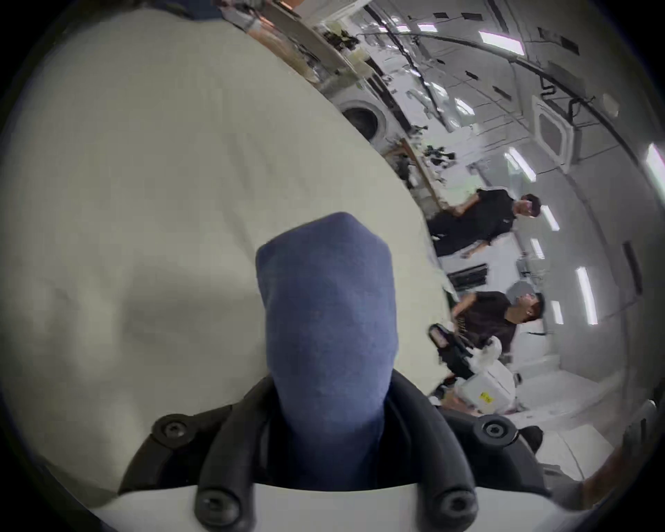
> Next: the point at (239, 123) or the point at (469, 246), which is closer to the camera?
the point at (239, 123)
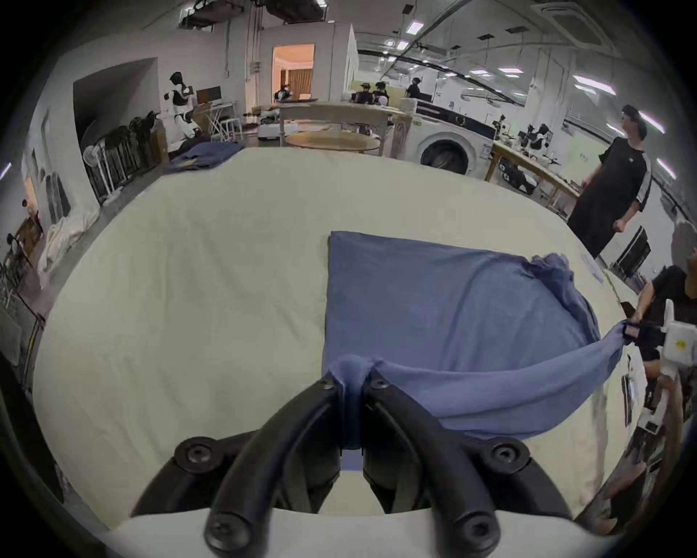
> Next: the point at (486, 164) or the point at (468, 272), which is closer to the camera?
the point at (468, 272)
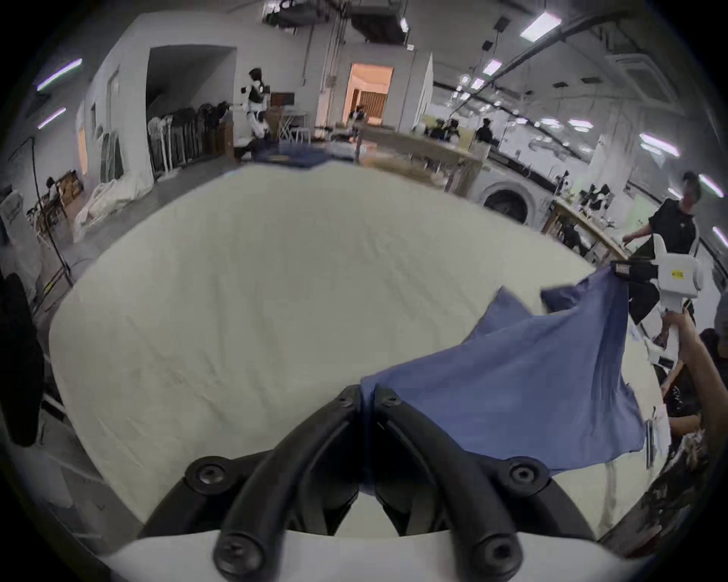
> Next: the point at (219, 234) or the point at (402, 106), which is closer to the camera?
the point at (219, 234)
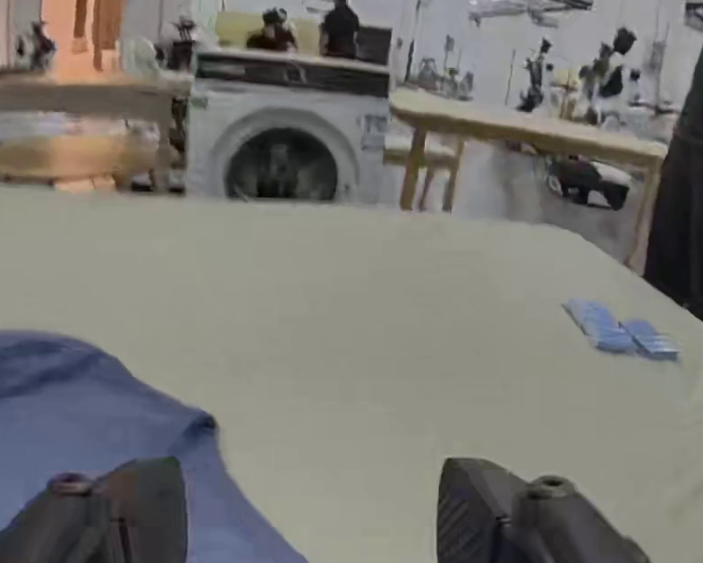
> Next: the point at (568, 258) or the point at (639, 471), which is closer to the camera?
the point at (639, 471)
